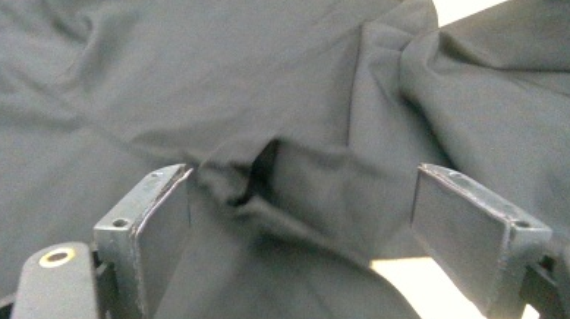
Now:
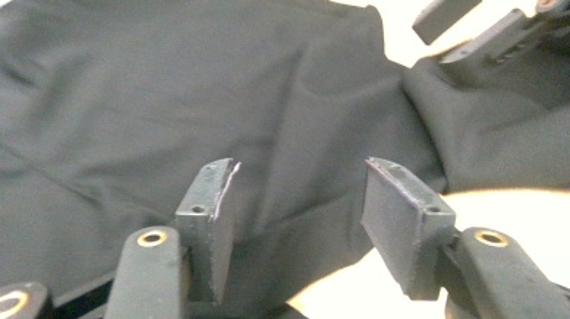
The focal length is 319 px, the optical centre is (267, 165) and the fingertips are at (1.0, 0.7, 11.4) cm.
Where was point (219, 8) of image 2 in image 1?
out of view
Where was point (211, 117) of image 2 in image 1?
[266, 89]
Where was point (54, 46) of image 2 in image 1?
[103, 0]
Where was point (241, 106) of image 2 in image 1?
[296, 80]
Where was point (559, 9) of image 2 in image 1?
out of view
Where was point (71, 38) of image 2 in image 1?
out of view
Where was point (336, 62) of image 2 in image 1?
[393, 45]
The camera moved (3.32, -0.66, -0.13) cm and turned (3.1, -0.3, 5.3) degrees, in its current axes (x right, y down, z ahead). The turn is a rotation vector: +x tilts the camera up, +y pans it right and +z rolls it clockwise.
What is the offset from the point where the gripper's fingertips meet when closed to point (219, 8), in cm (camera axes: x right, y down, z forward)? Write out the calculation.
Same point in image 1: out of view, so can't triangulate
Depth by eye ≈ 29.1 cm
Right of the camera ≈ -4.4 cm
Down from the camera ≈ -14.5 cm
From the fingertips = (right, down, depth) - fingertips = (-4.4, -14.5, 29.1) - (1.0, 0.7, 11.4) = (-5.4, -15.2, 17.7) cm
If I closed now, would that point be between the fingertips? no
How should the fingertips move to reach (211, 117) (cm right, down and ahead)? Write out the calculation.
Same point in image 1: (266, 89)
Lens distortion: small
Corrected for the turn = (266, 89) rotated by (-3.1, 0.3, -5.3) degrees = (262, 107)
Parallax in x = 262 - 211 = 51 px
Pixels from centre = 262 - 267 = -5 px
Depth = (focal length × move right - pixels from centre × move ahead) / parallax = (319 × 3.32 - (-5) × (-0.13)) / 51 = (1059.08 - 0.65) / 51 = 1058.43 / 51 = 20.8 cm
Right of the camera = (x - centre x) × depth / focal length = (211 - 267) × 20.8 / 319 = -3.7 cm
Down from the camera = (y - centre y) × depth / focal length = (117 - 165) × 20.8 / 319 = -3.1 cm
From the fingertips = (right, down, depth) - fingertips = (-3.7, -3.1, 20.8) - (1.0, 0.7, 11.4) = (-4.7, -3.8, 9.4) cm
If I closed now, would that point be between the fingertips? no
